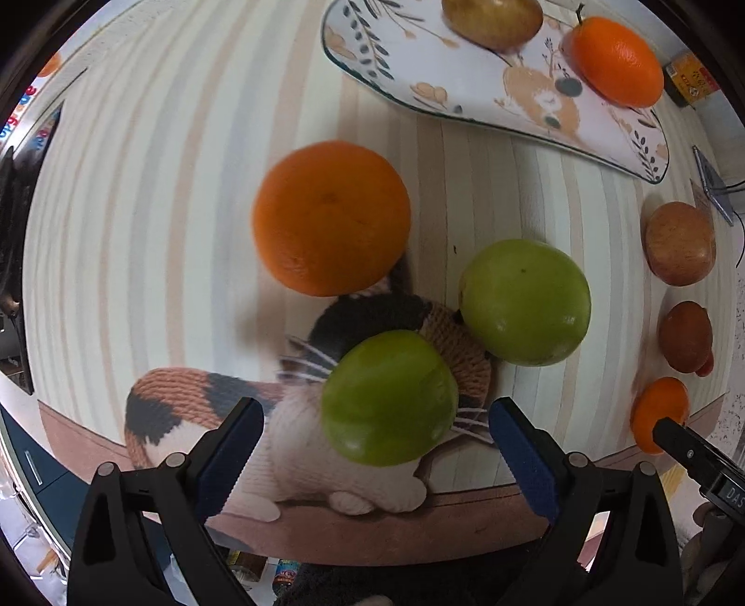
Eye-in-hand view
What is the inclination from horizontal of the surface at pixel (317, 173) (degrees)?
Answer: 14
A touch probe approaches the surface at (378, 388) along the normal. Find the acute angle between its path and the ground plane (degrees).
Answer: 71
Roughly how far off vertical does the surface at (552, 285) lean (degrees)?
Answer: 76
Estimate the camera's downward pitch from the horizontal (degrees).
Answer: 88
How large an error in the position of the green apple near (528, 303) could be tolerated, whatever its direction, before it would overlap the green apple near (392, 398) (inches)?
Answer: 0.7
